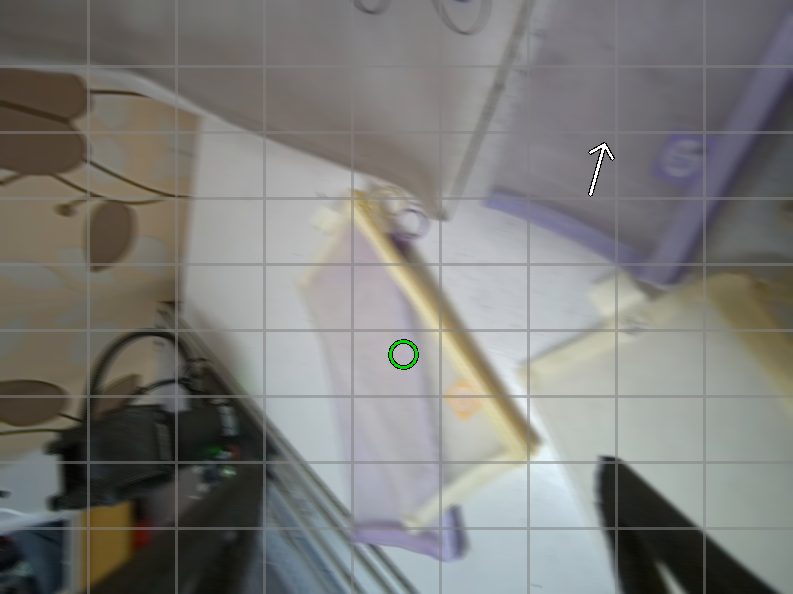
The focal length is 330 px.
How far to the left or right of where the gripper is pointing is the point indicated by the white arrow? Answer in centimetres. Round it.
10cm right.
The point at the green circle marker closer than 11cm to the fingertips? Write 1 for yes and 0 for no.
0
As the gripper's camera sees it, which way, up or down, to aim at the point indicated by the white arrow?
Up.
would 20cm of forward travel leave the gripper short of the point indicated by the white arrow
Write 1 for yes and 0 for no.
0
